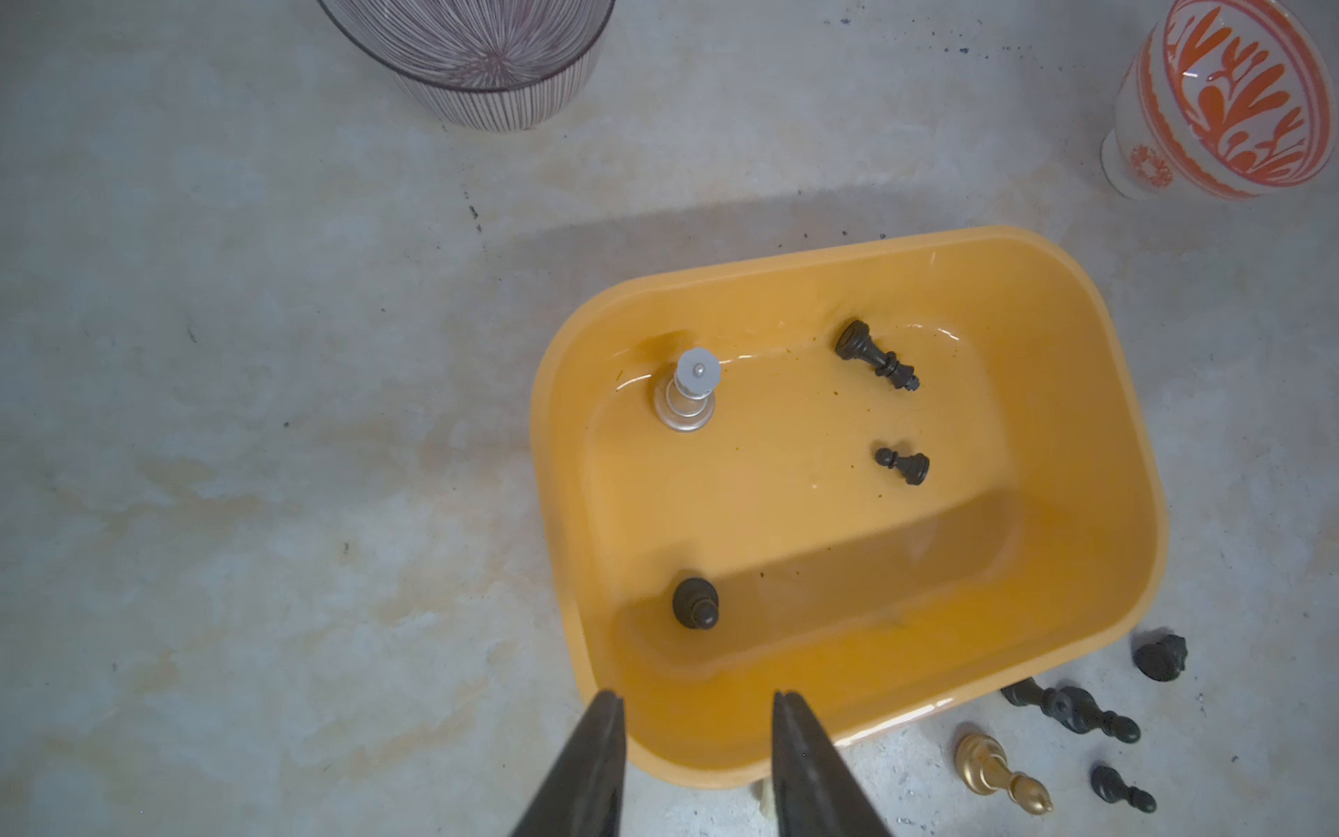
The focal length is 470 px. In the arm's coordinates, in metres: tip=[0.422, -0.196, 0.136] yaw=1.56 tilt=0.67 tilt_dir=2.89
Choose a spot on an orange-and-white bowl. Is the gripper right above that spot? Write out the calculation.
Orange-and-white bowl: at (1233, 100)
Going straight down, the gripper lands at: (632, 609)
Gap right in the picture ≈ 0.346 m
Gap up in the picture ≈ 0.268 m
Picture right, in the arm's axes = (cos(yaw), sin(yaw)) = (cos(1.56), sin(1.56)) = (0.011, 1.000)
Picture up, in the arm's axes = (-sin(yaw), cos(yaw)) = (-1.000, 0.011)
Move = gap right * picture right + gap up * picture up = 0.346 * (0.011, 1.000) + 0.268 * (-1.000, 0.011) = (-0.264, 0.349) m
Goal = tip + move = (0.422, -0.196) + (-0.264, 0.349) = (0.158, 0.153) m
Distance to move = sqrt((-0.264)^2 + 0.349^2) = 0.438 m
Lined up (within 0.02 m)? 0.438 >= 0.02, so no
